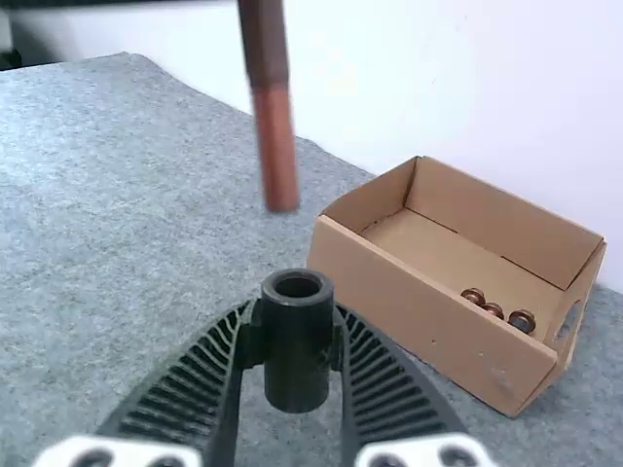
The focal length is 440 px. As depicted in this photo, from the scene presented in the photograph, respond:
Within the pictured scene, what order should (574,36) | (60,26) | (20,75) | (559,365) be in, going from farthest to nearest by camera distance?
(60,26) > (20,75) > (574,36) > (559,365)

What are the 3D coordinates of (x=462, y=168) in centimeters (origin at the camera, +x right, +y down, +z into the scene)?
(16.2, -7.4, 50.2)

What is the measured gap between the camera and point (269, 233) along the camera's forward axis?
0.42 metres

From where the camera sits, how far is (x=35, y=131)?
1.599ft

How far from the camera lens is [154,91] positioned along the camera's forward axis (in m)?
0.64

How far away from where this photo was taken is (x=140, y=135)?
1.725 feet

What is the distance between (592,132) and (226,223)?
1.178 ft

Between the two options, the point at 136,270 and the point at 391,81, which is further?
the point at 391,81

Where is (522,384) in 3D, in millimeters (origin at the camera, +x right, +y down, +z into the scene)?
(130, 97, 284)

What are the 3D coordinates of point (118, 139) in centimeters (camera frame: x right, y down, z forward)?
(-23.2, -10.8, 50.7)

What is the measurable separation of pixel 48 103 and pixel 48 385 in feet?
1.38

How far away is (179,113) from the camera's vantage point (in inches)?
23.38

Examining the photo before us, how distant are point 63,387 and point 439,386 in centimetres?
24.5

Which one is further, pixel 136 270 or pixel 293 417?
pixel 136 270

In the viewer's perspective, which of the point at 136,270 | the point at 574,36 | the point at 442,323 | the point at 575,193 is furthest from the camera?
the point at 575,193

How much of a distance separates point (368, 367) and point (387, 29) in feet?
1.52

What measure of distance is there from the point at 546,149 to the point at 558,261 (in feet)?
0.38

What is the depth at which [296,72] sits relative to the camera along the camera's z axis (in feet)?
1.87

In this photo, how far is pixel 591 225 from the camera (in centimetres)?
45.3

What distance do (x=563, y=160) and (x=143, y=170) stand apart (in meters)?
0.43

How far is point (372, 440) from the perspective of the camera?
0.08 meters

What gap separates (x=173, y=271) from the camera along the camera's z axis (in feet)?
1.16

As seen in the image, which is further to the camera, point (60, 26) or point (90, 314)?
point (60, 26)
